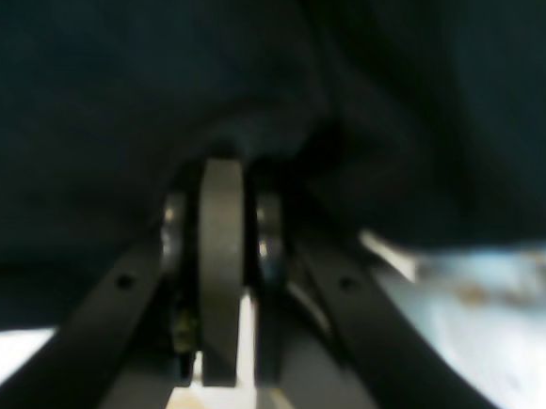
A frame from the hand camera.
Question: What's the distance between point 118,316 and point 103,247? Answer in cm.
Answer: 7.7 centimeters

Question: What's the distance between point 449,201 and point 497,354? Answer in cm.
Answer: 4.3 centimeters

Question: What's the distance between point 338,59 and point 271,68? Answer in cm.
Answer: 1.7 centimeters

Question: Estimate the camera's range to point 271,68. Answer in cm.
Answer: 13.1 centimeters

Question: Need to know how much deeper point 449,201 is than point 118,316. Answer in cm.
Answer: 4.7 centimeters

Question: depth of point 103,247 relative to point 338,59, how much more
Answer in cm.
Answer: 2.1 centimeters

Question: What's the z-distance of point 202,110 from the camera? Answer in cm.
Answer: 13.7 centimeters

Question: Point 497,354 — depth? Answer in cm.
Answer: 13.2 centimeters

